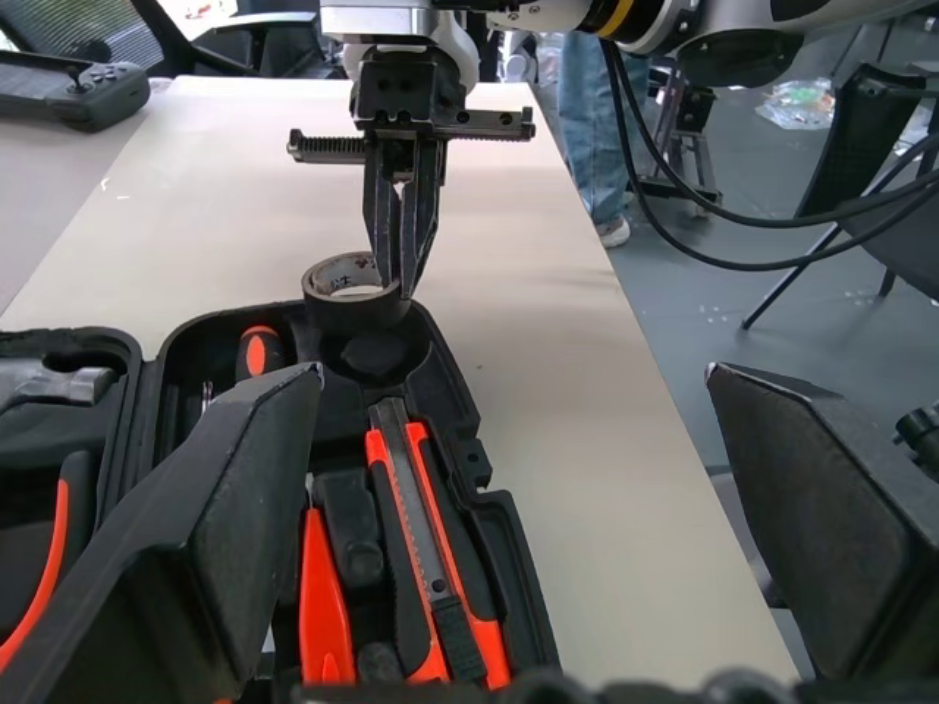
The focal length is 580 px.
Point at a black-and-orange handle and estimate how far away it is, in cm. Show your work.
Position in the image: (261, 352)
Edge pixels: (238, 356), (282, 343)
Size in the image = √((282 - 238)² + (356 - 343)²) = 46 px
Real size ≈ 2.2 cm
Distance from the camera = focal length × real size / size in the image = 580 × 2.2 / 46 = 27.7 cm
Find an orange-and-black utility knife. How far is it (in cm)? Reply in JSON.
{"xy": [448, 631], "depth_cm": 20.3}
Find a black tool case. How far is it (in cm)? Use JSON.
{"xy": [191, 600], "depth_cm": 6.1}
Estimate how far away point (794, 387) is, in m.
0.080
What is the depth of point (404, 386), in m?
0.288
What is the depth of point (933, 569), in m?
0.058
